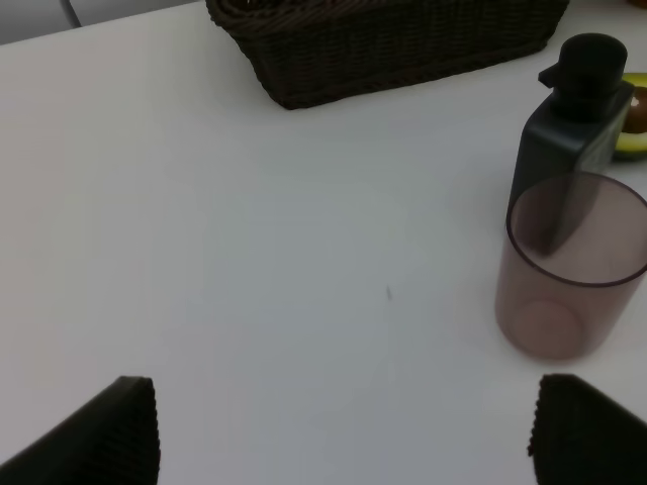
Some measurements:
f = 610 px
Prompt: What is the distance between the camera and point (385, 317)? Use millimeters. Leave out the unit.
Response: 387

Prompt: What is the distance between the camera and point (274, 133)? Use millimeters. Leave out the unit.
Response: 491

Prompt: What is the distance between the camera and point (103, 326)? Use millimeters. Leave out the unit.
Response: 398

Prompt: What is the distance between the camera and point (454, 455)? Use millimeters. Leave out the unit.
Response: 335

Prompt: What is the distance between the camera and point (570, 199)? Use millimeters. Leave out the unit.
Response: 331

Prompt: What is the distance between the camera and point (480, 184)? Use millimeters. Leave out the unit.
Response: 445

